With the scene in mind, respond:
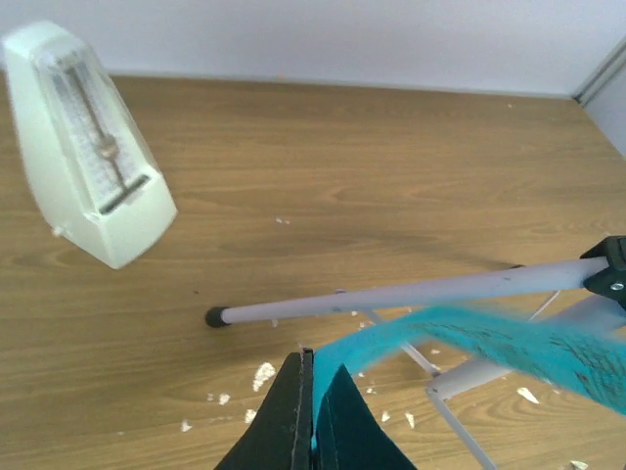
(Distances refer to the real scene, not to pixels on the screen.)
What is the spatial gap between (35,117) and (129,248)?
0.14 metres

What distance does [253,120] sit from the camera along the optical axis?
20.90 inches

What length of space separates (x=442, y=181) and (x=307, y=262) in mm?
246

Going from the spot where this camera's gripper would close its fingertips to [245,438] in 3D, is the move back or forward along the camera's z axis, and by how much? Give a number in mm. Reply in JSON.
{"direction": "back", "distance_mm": 37}

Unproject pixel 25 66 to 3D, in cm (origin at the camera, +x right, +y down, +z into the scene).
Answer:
(-18.1, -10.9, 24.1)

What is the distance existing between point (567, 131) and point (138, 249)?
2.389ft

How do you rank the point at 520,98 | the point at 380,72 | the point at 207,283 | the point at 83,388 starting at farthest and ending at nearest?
the point at 520,98
the point at 380,72
the point at 207,283
the point at 83,388

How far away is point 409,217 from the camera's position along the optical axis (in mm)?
490

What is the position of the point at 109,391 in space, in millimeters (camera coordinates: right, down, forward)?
(-169, 127, 317)

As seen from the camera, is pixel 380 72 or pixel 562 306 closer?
pixel 562 306

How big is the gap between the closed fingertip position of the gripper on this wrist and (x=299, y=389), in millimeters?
22

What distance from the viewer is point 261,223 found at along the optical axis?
0.44 m

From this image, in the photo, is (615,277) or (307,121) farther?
(307,121)

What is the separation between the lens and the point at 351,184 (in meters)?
0.50

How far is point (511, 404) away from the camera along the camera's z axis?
381mm

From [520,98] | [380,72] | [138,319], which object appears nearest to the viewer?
[138,319]

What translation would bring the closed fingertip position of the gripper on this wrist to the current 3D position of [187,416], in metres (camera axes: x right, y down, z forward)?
(-0.105, 0.114, 0.224)

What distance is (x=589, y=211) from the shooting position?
1.875 feet

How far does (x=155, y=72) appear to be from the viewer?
54.4cm

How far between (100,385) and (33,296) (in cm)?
10.8

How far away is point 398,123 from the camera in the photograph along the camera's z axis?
592 mm

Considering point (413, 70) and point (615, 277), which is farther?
point (413, 70)

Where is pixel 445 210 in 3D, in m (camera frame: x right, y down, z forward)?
(0.179, -0.039, 0.511)

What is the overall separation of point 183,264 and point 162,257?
0.075 ft

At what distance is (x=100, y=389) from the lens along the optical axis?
1.039 feet

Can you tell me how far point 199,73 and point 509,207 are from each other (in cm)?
48.9

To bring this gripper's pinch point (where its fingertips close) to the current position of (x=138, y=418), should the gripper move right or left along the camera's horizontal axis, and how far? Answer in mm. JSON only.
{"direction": "left", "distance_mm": 142}
